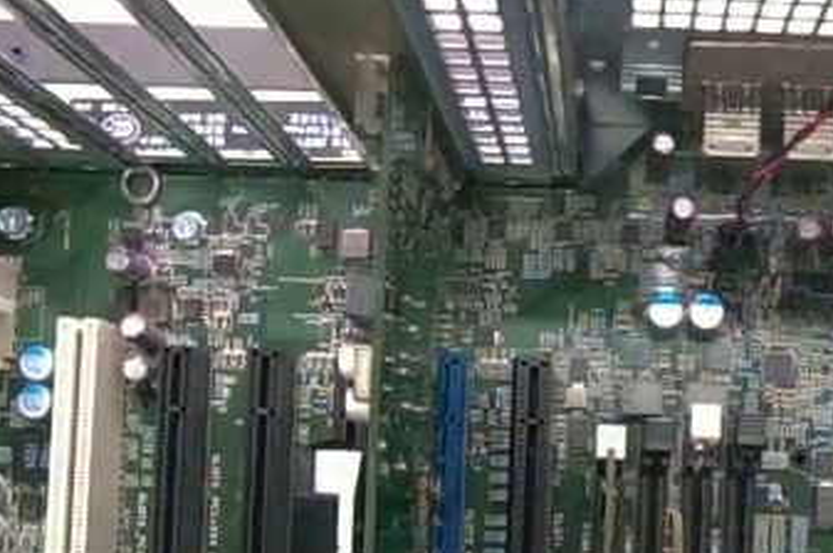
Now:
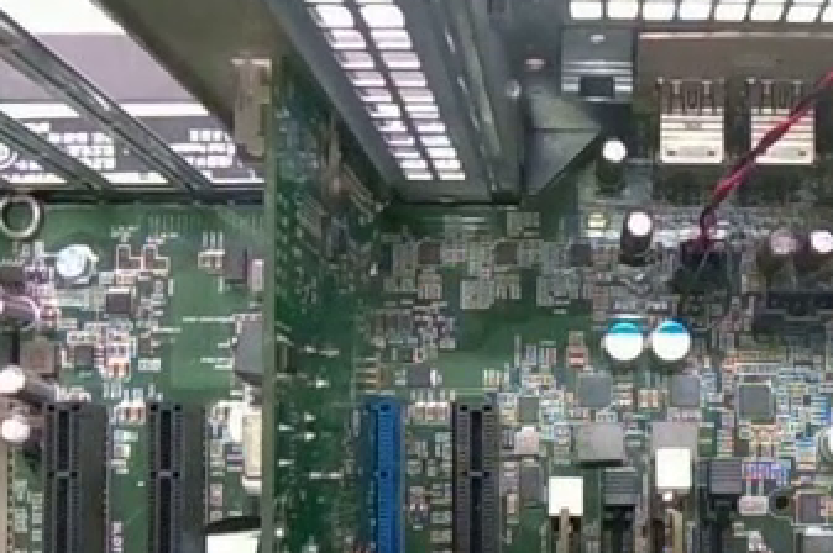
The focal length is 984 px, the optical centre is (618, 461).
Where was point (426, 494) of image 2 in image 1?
[486, 440]
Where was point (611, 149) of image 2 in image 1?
[661, 142]
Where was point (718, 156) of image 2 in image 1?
[753, 151]
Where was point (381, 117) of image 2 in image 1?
[469, 106]
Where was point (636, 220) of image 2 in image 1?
[680, 205]
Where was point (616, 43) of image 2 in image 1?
[670, 49]
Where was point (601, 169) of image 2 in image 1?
[651, 159]
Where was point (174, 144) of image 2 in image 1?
[284, 125]
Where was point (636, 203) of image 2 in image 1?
[680, 190]
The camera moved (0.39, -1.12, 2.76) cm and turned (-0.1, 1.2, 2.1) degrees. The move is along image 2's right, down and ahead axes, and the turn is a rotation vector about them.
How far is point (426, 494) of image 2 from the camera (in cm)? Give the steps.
Match in image 1: (486, 440)
Lens distortion: small
With the camera's turn undone = (486, 440) rotated by (0.1, -1.2, -2.1) degrees = (464, 443)
Disparity in y = 443 - 494 = -51 px
Pixels from centre = 443 - 461 = -18 px
Depth = (focal length * move down - pixels from centre * move ahead) / disparity = (984 * (-1.12) - (-18) * 2.76) / (-51) = (-1102.08 - (-49.68)) / (-51) = -1052.4 / (-51) = 20.6 cm
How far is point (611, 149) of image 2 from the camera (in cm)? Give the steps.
Match in image 1: (661, 142)
Lens distortion: small
With the camera's turn undone = (661, 142) rotated by (0.1, -1.2, -2.1) degrees = (629, 139)
Disparity in x = 629 - 611 = 18 px
Pixels from centre = 629 - 618 = 11 px
Depth = (focal length * move right - pixels from centre * move ahead) / disparity = (984 * 0.39 - 11 * 2.76) / 18 = (383.76 - 30.36) / 18 = 353.4 / 18 = 19.6 cm
